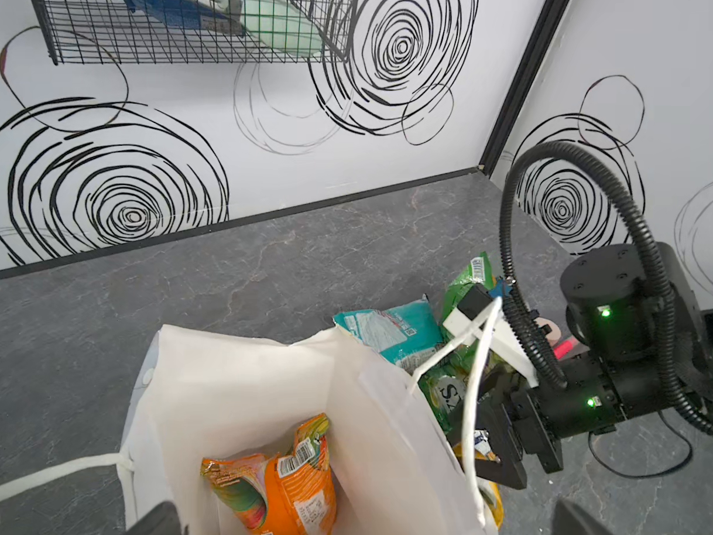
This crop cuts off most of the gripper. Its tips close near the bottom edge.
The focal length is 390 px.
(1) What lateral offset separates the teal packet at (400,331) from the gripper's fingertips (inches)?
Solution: Right: 1.9in.
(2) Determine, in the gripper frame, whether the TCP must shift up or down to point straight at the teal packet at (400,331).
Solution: Down.
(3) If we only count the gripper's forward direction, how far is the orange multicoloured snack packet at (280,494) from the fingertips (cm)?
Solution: 16.6cm.
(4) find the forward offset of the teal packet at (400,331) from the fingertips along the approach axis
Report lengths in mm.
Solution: 378mm.
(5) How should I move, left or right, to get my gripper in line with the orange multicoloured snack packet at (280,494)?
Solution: Left.
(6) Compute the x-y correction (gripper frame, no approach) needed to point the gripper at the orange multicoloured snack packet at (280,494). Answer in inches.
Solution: Left: 2.8in, then down: 8.0in.
